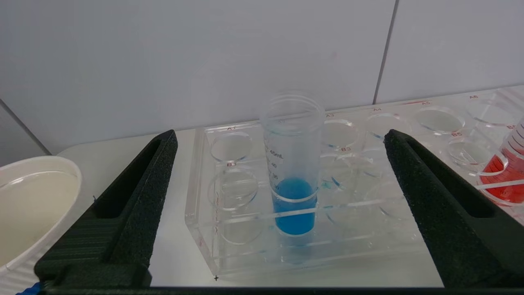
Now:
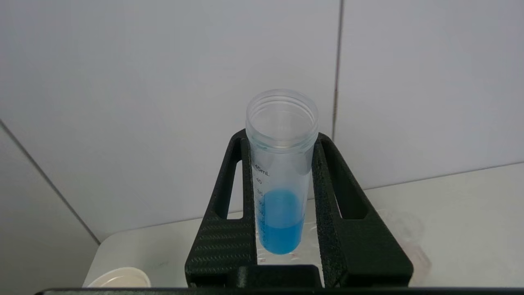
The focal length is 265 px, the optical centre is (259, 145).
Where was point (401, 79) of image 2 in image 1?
out of view
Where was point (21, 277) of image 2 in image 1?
out of view
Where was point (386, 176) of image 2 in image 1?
[455, 75]
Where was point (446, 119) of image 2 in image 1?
out of view
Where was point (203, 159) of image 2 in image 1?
[186, 19]
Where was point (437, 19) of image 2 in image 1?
out of view
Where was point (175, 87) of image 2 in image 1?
out of view
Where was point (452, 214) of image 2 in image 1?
out of view
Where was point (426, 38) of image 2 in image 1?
out of view
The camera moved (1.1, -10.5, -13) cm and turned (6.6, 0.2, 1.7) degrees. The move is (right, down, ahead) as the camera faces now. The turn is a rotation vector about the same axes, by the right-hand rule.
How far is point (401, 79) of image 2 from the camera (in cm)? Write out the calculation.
Same point in image 1: out of view, so can't triangulate
Depth ~ 33.3 cm
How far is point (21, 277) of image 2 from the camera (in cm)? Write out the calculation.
Same point in image 1: out of view, so can't triangulate
Depth ~ 55.2 cm
